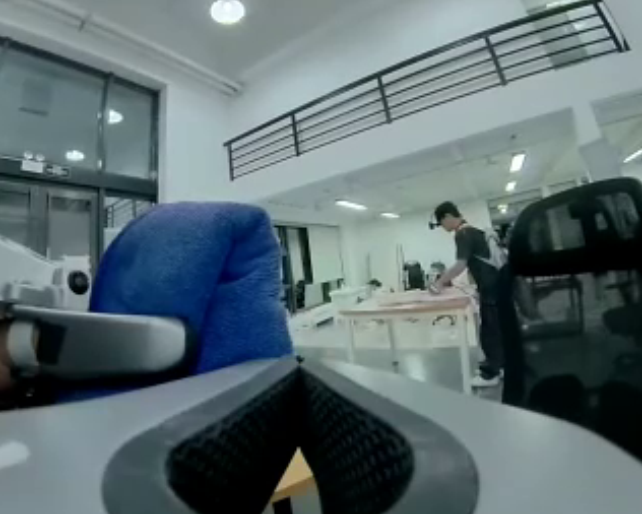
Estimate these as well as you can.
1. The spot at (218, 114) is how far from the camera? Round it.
4.9 m.
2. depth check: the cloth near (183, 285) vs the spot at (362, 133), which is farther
The spot at (362, 133).
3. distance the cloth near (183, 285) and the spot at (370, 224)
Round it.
7.4 m.
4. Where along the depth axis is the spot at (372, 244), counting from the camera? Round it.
7.5 m.
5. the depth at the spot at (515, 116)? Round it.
2.8 m.
